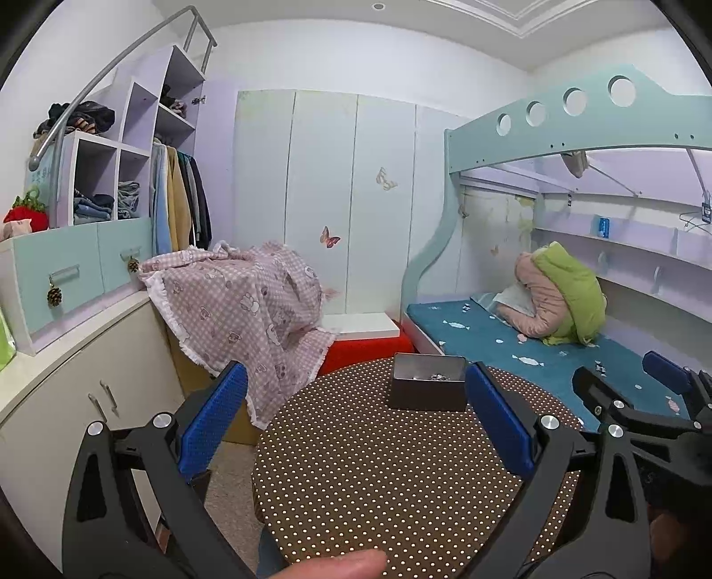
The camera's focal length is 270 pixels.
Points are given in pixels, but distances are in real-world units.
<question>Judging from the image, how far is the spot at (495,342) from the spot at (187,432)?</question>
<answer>148.7 cm</answer>
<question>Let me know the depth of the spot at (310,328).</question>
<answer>147.9 cm</answer>
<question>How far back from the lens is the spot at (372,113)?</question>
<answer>149.8 cm</answer>
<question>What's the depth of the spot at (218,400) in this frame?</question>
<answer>8.4 cm</answer>
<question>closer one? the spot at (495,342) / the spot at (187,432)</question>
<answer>the spot at (187,432)</answer>
